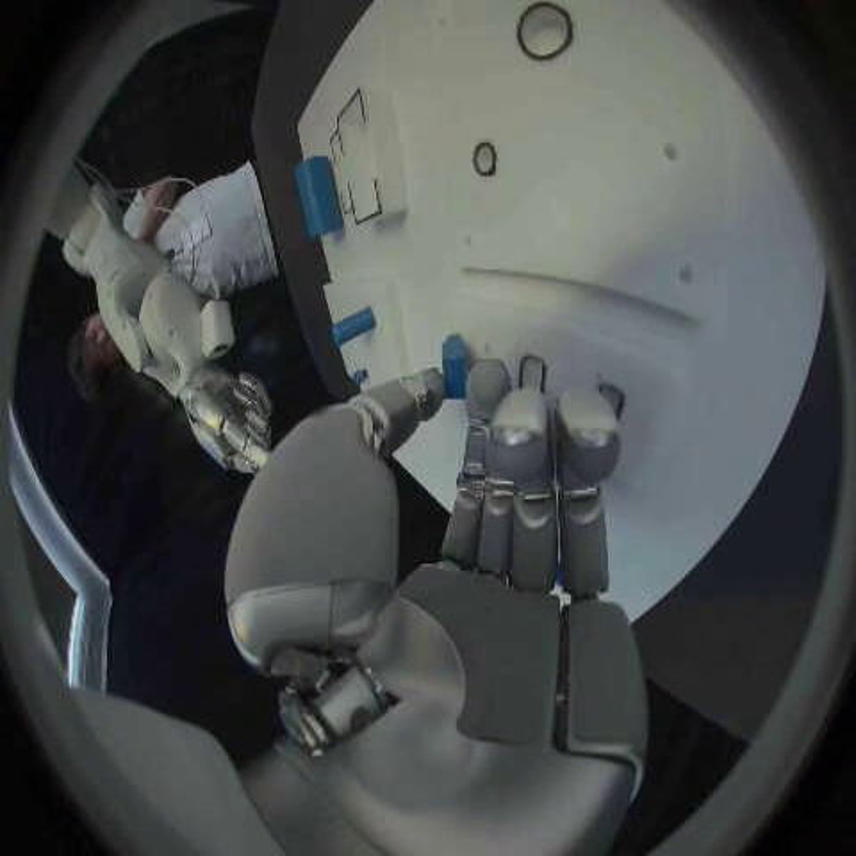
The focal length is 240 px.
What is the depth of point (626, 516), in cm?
10.0
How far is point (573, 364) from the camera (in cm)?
9.2
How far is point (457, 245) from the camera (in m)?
0.11
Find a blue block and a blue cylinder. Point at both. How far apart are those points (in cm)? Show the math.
Blue block: pixel (316, 182), depth ~ 15.6 cm
Blue cylinder: pixel (361, 321), depth ~ 19.4 cm
Gap across the image ~ 10.8 cm
Depth gap = 19.4 - 15.6 = 3.8 cm
Straight-line distance = sqrt(gap across the image**2 + depth gap**2) = sqrt(10.8**2 + 3.8**2) = 11.4 cm
